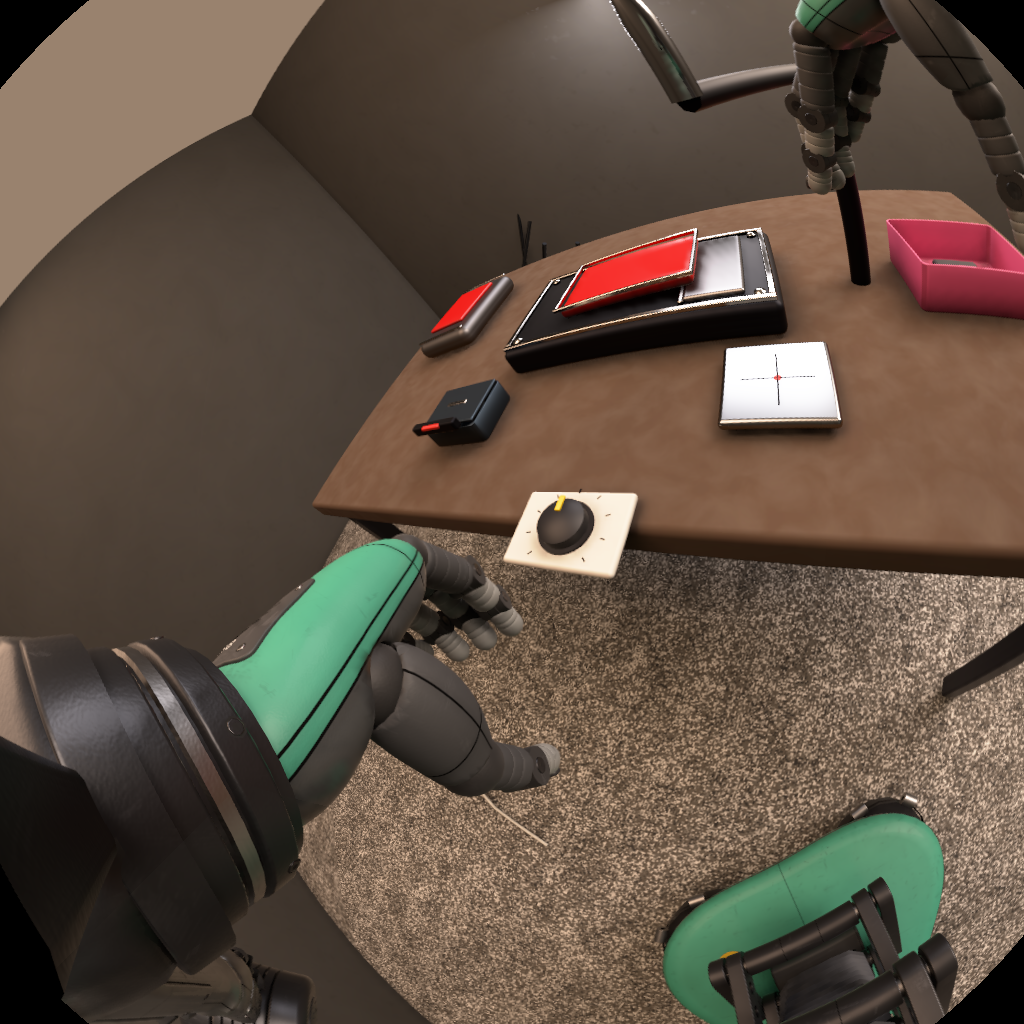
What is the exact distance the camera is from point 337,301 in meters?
2.253

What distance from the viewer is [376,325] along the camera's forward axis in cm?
250.4

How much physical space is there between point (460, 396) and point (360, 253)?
2579 millimetres

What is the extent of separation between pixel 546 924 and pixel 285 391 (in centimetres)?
272.6

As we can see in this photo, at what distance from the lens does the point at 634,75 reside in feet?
3.099

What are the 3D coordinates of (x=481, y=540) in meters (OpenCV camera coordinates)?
(-0.125, 0.117, 1.639)

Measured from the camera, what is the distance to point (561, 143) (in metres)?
1.405

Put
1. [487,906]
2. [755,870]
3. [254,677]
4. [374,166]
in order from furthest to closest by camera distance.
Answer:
[374,166] > [487,906] > [755,870] > [254,677]

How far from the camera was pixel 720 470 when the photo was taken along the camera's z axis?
1.130ft

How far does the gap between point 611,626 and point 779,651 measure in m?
0.489

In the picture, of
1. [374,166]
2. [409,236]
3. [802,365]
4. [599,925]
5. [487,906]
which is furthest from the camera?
[409,236]

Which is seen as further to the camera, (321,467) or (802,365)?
(321,467)

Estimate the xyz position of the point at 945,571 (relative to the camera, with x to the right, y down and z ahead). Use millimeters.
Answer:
(363, 50, 190)

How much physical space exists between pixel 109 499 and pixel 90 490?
12.8 cm

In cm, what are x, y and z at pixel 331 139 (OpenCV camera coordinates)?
(-117.1, -241.7, 160.0)

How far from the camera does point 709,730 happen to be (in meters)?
0.792

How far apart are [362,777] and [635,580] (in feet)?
4.174

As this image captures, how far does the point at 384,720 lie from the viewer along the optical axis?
0.086 metres

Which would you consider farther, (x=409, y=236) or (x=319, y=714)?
(x=409, y=236)

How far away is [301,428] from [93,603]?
1638mm

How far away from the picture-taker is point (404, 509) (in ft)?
2.041

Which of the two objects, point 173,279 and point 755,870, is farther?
point 173,279

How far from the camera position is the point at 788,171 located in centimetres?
103.8
